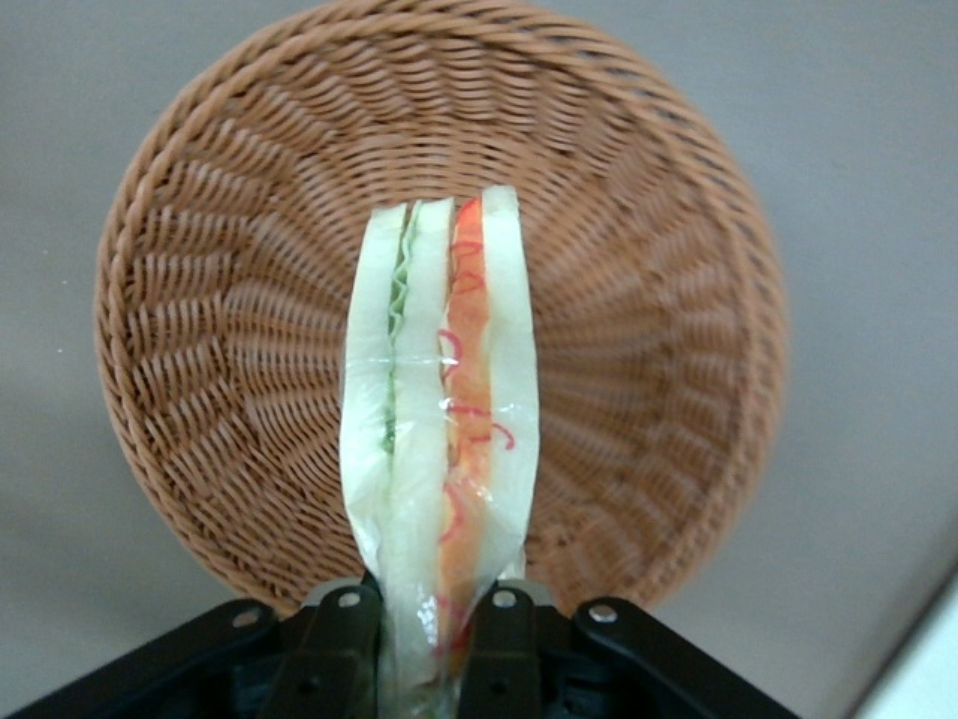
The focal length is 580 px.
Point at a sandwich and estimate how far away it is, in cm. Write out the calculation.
Location: (440, 420)
Opposite edges: (340, 452), (538, 452)
Span in pixels = 538 - 340 = 198 px
Physical span ≈ 4.5 cm
Distance from the camera = focal length · physical span / span in pixels = 580 · 4.5 / 198 = 13.2 cm
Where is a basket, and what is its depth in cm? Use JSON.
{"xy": [226, 298], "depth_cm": 28.8}
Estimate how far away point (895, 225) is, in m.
0.265
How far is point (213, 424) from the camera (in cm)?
29.2
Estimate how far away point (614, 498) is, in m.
0.292
